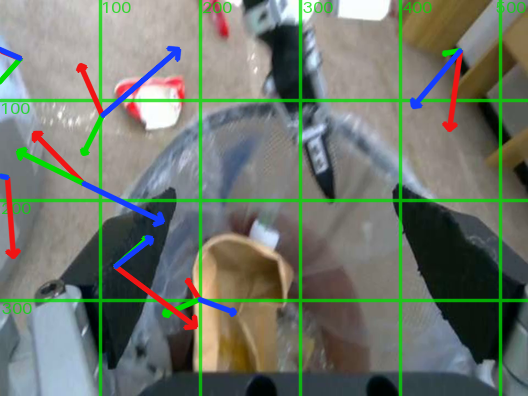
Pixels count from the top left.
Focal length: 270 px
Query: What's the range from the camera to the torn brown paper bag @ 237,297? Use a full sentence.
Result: From the look of it, the torn brown paper bag @ 237,297 is 26.8 cm from the camera.
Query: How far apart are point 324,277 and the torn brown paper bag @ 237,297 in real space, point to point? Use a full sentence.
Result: Going straight from point 324,277 to the torn brown paper bag @ 237,297 covers 10.4 cm.
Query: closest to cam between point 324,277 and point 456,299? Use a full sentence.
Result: Between point 456,299 and point 324,277, the nearer to the camera turns out to be point 456,299.
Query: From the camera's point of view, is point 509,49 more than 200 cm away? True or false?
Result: False.
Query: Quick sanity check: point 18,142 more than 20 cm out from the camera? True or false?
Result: True.
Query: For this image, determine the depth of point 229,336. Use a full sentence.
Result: The distance between the lens and point 229,336 is 25.9 cm.
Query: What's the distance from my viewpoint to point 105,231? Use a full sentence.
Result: The range from the camera to point 105,231 is 8.8 cm.
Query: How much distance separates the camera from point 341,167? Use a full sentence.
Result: The camera sees point 341,167 at a depth of 24.8 cm.
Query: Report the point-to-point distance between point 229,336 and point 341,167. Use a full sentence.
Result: Between point 229,336 and point 341,167, the distance is 16.3 cm.
